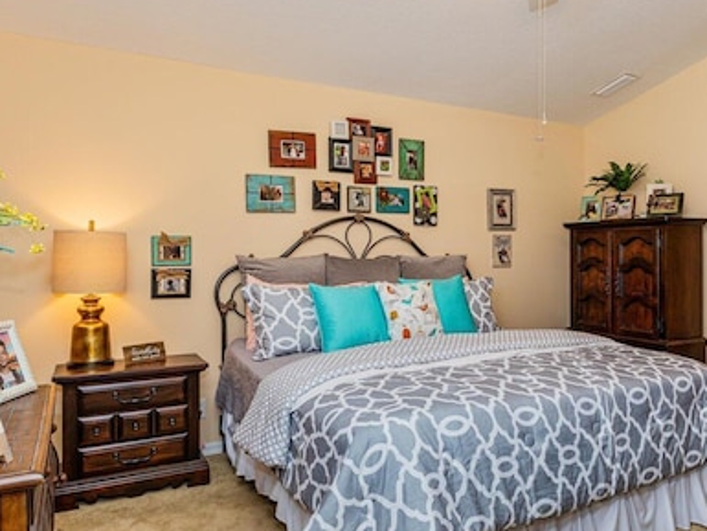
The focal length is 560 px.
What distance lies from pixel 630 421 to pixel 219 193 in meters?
2.70

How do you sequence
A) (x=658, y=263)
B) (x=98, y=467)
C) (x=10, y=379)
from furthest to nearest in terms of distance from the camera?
(x=658, y=263) > (x=98, y=467) > (x=10, y=379)

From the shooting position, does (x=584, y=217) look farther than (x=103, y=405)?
Yes

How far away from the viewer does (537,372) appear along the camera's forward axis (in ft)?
7.50

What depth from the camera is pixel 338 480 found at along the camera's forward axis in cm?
176

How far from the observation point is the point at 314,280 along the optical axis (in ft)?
12.0

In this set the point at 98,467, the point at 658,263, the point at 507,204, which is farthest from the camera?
the point at 507,204

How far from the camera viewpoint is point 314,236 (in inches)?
154

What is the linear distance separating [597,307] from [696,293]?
0.71m

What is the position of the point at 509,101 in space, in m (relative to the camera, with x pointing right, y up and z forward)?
(1.24, 1.29, 4.37)

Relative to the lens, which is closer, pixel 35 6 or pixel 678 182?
pixel 35 6

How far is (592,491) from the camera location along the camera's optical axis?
80.0 inches

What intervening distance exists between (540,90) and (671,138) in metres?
1.09

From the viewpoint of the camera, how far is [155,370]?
9.94 feet

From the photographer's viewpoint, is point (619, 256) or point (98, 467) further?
point (619, 256)

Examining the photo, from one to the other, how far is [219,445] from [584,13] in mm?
3483

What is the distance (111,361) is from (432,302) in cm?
184

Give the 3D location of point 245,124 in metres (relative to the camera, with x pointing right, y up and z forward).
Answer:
(-0.69, 0.92, 3.73)

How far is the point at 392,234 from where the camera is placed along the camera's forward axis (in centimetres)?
417

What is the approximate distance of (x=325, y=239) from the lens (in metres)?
3.96

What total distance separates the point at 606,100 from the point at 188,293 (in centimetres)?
360

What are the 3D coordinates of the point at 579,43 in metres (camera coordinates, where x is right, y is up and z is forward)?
(1.49, 1.46, 3.61)

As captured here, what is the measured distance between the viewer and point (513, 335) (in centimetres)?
295
